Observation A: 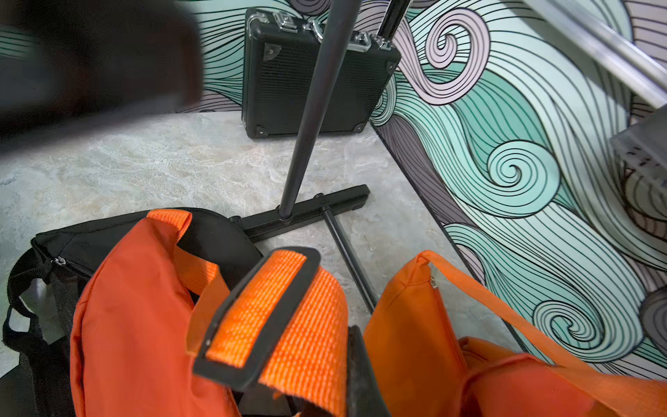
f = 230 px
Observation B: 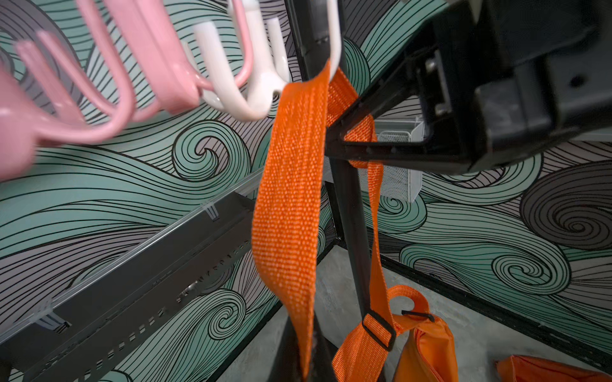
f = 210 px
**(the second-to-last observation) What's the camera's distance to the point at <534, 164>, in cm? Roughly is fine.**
44 cm.

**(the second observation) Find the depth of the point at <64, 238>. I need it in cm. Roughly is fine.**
35 cm.

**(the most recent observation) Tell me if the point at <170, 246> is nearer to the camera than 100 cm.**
Yes.

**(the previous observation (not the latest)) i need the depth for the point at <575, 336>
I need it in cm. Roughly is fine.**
45 cm.

